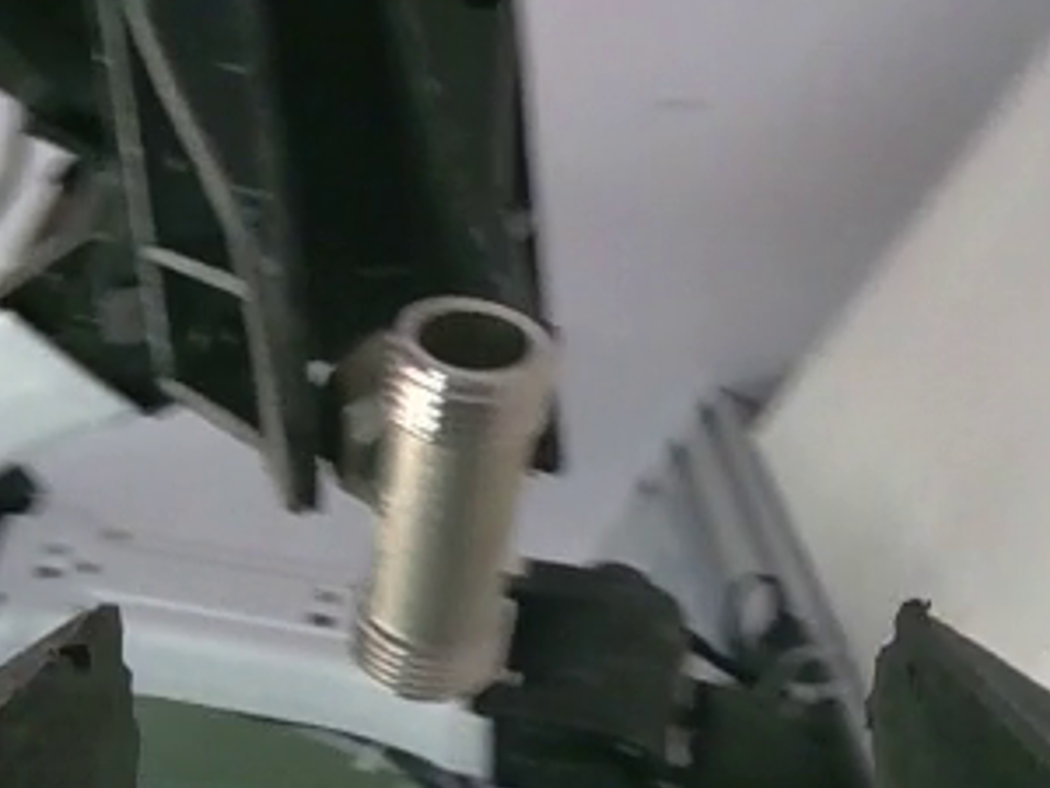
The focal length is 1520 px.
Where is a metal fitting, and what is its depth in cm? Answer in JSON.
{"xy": [463, 379], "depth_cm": 18.3}
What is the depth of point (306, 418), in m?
0.214
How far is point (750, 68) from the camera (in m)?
0.775
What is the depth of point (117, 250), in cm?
36.9
